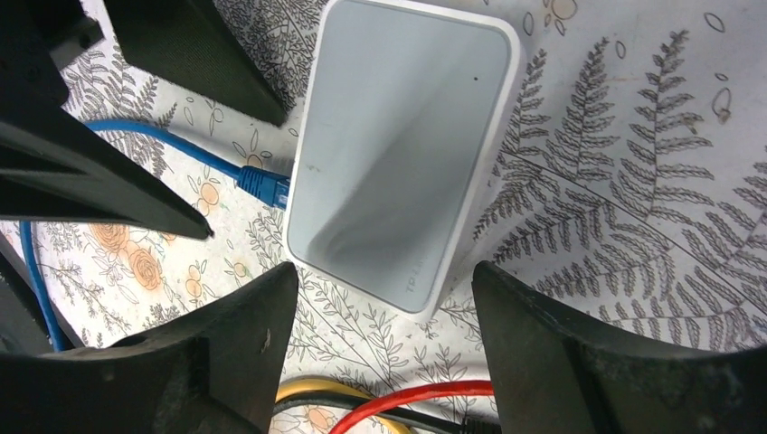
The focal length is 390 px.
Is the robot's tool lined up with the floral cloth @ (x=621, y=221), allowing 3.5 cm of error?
no
